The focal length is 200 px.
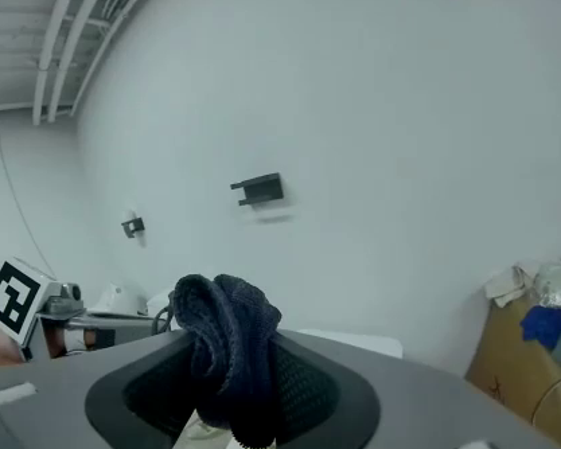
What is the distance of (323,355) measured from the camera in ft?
0.240

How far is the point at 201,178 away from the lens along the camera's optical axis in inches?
36.57

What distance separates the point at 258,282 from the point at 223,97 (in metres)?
0.856

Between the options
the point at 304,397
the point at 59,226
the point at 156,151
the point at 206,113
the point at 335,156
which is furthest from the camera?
the point at 59,226

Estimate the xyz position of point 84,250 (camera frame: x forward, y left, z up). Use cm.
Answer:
(158.0, 213.7, -29.6)

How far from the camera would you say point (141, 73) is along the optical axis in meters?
0.895

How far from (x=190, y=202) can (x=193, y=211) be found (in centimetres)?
5.3

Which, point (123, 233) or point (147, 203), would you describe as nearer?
point (147, 203)

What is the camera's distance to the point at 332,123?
640 mm

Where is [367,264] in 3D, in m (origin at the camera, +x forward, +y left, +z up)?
(0.721, -0.316, -0.139)

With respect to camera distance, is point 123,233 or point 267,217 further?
point 123,233

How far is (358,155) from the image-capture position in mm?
640

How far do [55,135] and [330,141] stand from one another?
283.7 cm

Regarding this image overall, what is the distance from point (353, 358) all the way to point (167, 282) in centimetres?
156.7

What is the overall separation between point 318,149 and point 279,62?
14.08 inches

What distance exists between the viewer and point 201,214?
991 mm

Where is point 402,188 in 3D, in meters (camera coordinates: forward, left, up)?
(0.611, -0.385, 0.109)

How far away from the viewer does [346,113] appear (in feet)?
2.017

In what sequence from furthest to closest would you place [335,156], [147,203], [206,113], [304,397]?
[147,203]
[206,113]
[335,156]
[304,397]

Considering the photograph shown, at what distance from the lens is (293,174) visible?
0.745m

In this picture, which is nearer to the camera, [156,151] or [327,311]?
[327,311]

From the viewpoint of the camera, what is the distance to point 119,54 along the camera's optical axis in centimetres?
92.9

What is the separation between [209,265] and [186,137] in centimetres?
70.0
